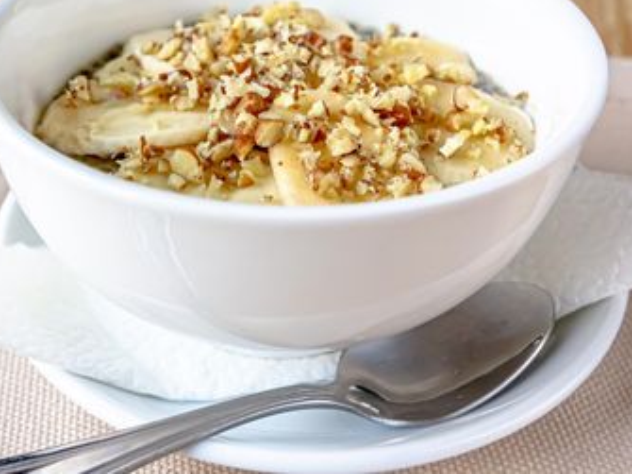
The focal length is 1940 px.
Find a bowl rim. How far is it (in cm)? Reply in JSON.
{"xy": [261, 210], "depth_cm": 37.0}
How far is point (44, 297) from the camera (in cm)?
42.7
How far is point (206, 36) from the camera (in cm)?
46.4
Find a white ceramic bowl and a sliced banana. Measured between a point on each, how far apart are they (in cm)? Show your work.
White ceramic bowl: pixel (283, 246), depth ~ 37.3 cm
Sliced banana: pixel (117, 127), depth ~ 43.7 cm
Difference across the image ~ 4.2 cm
Depth difference = 43.7 - 37.3 = 6.4 cm
Straight-line distance = sqrt(difference across the image**2 + depth difference**2) = sqrt(4.2**2 + 6.4**2) = 7.7 cm
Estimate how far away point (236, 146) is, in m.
0.417
